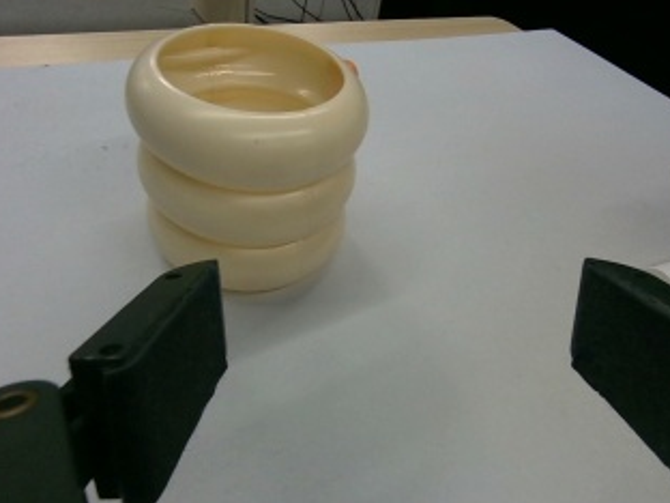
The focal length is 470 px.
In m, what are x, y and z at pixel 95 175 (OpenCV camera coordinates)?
(-0.143, -0.046, 0.288)

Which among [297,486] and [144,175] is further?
[144,175]

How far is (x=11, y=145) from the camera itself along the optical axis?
29.8 centimetres

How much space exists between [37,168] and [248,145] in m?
0.176

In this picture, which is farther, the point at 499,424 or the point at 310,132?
the point at 499,424

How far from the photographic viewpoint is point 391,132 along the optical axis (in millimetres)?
383

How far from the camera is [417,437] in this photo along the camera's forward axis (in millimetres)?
205

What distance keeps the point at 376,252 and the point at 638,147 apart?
327 millimetres

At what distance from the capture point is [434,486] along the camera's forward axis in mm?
192

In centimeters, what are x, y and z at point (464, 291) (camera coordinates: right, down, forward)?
(7.7, 2.3, 27.0)

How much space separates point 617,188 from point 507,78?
19.0 centimetres

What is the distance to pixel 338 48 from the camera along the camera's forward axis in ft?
1.589

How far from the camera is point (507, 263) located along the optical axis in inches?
11.53

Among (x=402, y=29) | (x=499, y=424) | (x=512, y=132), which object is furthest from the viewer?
(x=402, y=29)

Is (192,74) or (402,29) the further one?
(402,29)

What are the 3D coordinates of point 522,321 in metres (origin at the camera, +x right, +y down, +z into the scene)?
(0.108, 0.040, 0.261)

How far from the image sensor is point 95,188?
281 mm

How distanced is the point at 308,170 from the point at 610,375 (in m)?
0.140

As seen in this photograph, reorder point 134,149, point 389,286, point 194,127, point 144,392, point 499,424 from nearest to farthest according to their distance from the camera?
point 144,392 < point 194,127 < point 499,424 < point 389,286 < point 134,149

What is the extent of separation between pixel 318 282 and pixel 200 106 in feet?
0.371

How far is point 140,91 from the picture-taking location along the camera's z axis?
0.190 metres

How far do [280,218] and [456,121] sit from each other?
0.266 metres

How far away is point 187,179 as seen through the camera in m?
0.201
